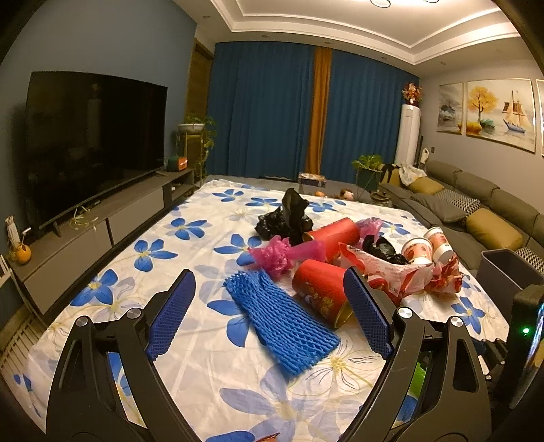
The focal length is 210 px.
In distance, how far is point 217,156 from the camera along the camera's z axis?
3.393 m

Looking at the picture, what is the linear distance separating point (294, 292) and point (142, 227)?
1.419 m

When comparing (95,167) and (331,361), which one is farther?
(95,167)

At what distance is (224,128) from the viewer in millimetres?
3201

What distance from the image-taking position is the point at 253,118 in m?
3.121

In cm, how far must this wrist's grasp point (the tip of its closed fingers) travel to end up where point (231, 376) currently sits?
14.1

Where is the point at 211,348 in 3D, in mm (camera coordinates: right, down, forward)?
(-66, 149, 194)

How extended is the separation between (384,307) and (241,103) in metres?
3.536

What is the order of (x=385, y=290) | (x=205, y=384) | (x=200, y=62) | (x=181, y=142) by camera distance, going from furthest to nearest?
(x=200, y=62) > (x=181, y=142) > (x=385, y=290) > (x=205, y=384)

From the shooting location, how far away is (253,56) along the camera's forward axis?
266.6cm

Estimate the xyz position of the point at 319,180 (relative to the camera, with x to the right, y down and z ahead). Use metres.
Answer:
(0.447, -0.324, 1.831)

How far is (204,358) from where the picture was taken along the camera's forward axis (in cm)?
18.0

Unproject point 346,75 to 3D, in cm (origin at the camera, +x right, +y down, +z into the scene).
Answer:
(125.7, -231.9, 265.9)

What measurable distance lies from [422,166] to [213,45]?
402.1 cm

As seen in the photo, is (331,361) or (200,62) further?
(200,62)

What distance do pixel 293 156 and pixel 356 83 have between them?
1715 mm

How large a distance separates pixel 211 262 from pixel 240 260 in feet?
0.162

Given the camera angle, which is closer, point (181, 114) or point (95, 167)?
point (95, 167)

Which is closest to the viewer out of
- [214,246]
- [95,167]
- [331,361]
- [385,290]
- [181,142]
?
[331,361]

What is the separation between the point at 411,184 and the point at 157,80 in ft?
10.512

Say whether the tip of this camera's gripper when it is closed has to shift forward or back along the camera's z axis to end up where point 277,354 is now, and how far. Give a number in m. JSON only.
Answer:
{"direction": "forward", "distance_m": 0.059}

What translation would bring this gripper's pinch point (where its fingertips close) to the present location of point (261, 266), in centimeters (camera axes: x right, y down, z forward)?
(-1.3, 4.2, 18.3)

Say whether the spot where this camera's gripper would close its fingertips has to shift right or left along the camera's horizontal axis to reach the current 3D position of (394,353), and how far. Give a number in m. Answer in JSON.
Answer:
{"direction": "right", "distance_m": 0.043}

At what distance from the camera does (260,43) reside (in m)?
2.547

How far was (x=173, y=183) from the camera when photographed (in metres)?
1.965

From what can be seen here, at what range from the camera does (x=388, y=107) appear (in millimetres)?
2765

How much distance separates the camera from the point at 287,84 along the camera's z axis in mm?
2849
